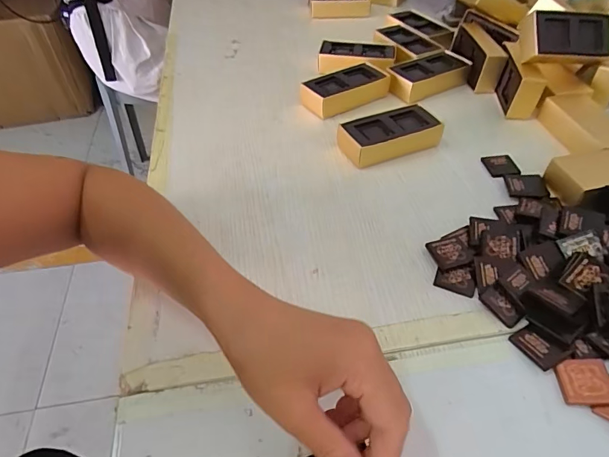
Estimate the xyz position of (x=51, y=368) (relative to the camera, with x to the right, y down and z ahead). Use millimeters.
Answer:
(-682, 376, 1123)

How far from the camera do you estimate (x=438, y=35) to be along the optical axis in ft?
2.275

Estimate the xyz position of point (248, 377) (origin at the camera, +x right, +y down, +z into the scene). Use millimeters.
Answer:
(-30, 80, 223)

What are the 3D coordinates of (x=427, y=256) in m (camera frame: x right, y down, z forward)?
(0.113, 0.026, 0.385)

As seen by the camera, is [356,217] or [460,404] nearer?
[460,404]

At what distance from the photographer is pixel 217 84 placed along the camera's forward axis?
653 mm

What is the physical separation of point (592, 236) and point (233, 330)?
317 millimetres

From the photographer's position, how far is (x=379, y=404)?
0.209 metres

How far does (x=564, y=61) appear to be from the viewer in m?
0.561

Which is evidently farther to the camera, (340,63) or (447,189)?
(340,63)

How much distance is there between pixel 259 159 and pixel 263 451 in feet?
1.097

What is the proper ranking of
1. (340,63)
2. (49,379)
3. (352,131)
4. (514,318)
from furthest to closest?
(49,379), (340,63), (352,131), (514,318)

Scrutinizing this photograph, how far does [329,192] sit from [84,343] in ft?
3.364

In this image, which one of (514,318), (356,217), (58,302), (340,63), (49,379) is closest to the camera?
(514,318)

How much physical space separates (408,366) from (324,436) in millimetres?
121

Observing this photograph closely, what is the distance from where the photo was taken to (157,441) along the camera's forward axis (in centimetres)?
28.0

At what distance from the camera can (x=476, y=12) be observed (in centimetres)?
64.5

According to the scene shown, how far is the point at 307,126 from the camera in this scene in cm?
55.3

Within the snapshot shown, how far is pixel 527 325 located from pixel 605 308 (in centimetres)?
5.8

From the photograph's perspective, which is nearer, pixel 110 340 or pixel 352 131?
pixel 352 131

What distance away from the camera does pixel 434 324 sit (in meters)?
0.340

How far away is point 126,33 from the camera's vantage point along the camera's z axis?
1165 mm

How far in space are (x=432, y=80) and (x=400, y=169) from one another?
183 mm
